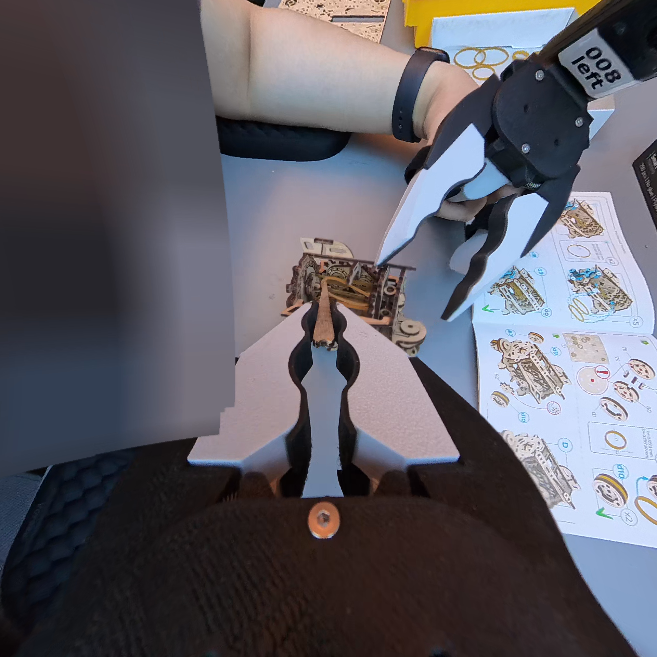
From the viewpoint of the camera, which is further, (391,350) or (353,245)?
(353,245)

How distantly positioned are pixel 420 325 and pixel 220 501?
0.173m

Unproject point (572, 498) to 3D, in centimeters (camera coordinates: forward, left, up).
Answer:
(19.5, -17.3, -12.0)

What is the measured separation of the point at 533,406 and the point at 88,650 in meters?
0.263

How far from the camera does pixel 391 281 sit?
0.620 ft

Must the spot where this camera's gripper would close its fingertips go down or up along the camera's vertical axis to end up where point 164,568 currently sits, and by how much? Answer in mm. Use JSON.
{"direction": "down", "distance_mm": 52}

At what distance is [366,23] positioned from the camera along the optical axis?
417 millimetres

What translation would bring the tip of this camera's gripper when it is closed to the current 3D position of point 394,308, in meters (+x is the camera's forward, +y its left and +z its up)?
(0.029, -0.045, 0.000)

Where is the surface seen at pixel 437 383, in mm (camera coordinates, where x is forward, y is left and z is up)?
(85, -34, -17)

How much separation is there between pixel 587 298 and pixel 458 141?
0.182 m

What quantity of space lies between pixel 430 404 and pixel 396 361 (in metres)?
0.020

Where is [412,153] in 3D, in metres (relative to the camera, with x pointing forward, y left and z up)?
(0.323, -0.099, 0.205)

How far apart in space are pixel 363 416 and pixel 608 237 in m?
0.335

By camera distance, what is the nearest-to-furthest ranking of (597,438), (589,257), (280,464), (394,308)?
(280,464) < (394,308) < (597,438) < (589,257)

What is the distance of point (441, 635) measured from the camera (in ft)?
0.126

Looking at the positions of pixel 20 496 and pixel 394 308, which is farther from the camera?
pixel 20 496

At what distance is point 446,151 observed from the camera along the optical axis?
0.171 m

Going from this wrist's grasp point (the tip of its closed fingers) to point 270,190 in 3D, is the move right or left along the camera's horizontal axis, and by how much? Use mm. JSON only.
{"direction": "left", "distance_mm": 66}

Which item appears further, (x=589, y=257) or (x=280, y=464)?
(x=589, y=257)

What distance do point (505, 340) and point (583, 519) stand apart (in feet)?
0.432

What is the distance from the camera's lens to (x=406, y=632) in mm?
38

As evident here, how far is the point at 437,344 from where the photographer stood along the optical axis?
0.796 feet

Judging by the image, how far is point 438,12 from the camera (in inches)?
13.70

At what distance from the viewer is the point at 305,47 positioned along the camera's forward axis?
0.264 metres

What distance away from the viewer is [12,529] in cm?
33.0

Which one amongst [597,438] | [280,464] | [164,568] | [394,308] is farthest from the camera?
[597,438]

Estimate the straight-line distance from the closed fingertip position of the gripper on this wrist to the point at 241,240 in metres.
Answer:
0.193
